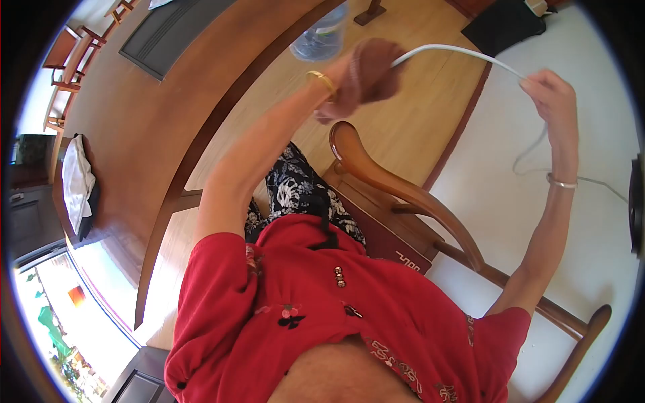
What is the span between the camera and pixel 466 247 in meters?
0.38

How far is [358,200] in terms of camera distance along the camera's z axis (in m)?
0.58

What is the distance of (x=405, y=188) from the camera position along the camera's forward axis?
1.105ft

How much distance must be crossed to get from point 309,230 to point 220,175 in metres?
0.21

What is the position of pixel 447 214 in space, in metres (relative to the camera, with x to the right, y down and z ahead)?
(0.230, 0.017, 0.358)

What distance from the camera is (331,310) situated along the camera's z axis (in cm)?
18.0

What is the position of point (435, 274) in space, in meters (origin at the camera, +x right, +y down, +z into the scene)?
(0.357, 0.230, 0.603)

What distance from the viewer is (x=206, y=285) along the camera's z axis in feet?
0.49

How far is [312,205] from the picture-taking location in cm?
48.1

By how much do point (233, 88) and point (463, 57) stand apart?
1.55 metres

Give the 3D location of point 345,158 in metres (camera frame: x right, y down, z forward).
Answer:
(0.028, -0.076, 0.329)

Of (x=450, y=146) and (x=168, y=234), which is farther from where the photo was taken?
(x=450, y=146)

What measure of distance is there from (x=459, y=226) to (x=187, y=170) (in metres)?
0.56

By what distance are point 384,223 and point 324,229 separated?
0.27m

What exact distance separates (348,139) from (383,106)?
786 millimetres

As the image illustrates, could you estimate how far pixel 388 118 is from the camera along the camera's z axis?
978 millimetres

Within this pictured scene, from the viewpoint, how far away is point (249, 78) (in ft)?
1.07

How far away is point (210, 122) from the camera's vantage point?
0.32 metres

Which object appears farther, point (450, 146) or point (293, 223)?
point (450, 146)

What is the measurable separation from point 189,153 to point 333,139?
0.878ft
